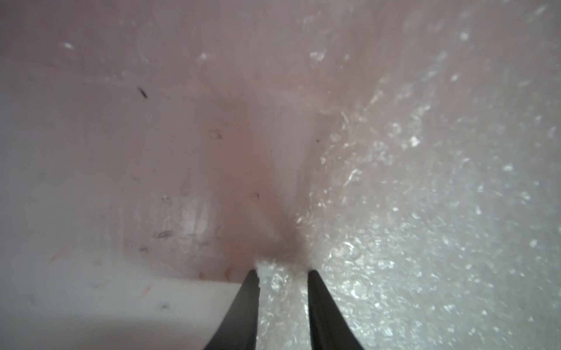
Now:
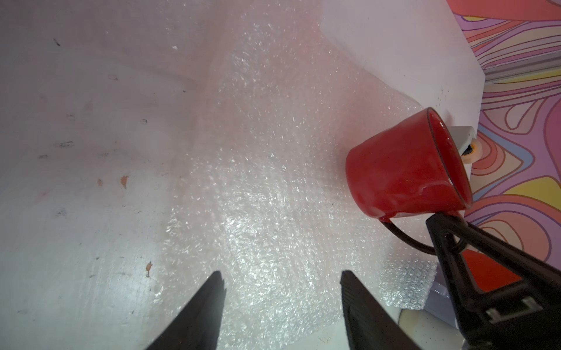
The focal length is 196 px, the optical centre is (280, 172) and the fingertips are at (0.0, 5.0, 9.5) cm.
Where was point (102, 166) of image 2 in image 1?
[204, 258]
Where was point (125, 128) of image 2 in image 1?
[230, 207]
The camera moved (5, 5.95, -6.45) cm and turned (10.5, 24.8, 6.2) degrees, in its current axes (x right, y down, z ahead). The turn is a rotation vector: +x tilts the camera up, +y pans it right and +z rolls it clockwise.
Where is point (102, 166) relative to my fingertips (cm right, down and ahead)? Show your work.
Match in image 1: (204, 258)
Lens distortion: small
Corrected for the turn = (204, 258) rotated by (-10.5, -24.8, -6.2) degrees = (74, 366)
Shift in y = 366 − 166 = 200 px
Pixels from centre = 366 − 172 = 194 px
Depth = (focal length × move down − pixels from centre × move ahead) / shift = (196 × 5.95 − 194 × (-6.45)) / 200 = (1166.2 − (-1251.3)) / 200 = 2417.5 / 200 = 12.1 cm
Right of the camera = (x − centre x) × depth / focal length = (102 − 280) × 12.1 / 196 = -11.0 cm
Down from the camera = (y − centre y) × depth / focal length = (166 − 172) × 12.1 / 196 = -0.4 cm
From the fingertips = (right, down, depth) − fingertips = (-11.0, -0.4, 12.1) − (0.0, 5.0, 9.5) = (-11.0, -5.4, 2.6) cm
Would closing now pinch that exact spot? no
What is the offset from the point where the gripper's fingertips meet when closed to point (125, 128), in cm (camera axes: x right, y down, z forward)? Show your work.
Match in image 1: (230, 207)
Lens distortion: small
Corrected for the turn = (230, 207) rotated by (-10.5, -24.8, -6.2) degrees = (121, 273)
Shift in y = 273 − 128 = 145 px
Pixels from centre = 273 − 172 = 101 px
Depth = (focal length × move down − pixels from centre × move ahead) / shift = (196 × 5.95 − 101 × (-6.45)) / 145 = (1166.2 − (-651.45)) / 145 = 1817.65 / 145 = 12.5 cm
Right of the camera ≈ -9.9 cm
Down from the camera ≈ -2.6 cm
From the fingertips = (right, down, depth) − fingertips = (-9.9, -2.6, 12.5) − (0.0, 5.0, 9.5) = (-9.9, -7.6, 3.0) cm
Would closing now pinch that exact spot? no
